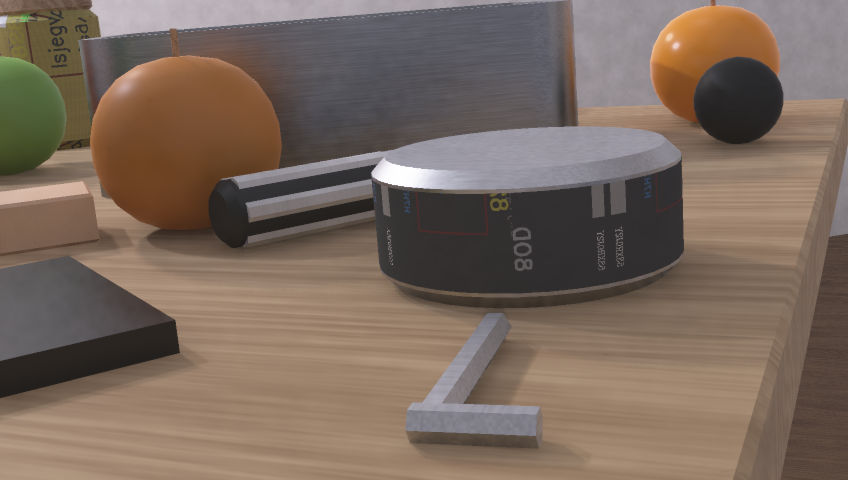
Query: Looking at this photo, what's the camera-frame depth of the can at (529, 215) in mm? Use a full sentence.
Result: The can at (529, 215) sits 252 millimeters from the camera.
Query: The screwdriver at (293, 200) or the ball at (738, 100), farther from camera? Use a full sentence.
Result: Of the screwdriver at (293, 200) and the ball at (738, 100), the camera is farther from the ball.
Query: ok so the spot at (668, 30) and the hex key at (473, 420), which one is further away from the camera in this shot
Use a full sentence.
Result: Of the spot at (668, 30) and the hex key at (473, 420), the one farther from the camera is the spot at (668, 30).
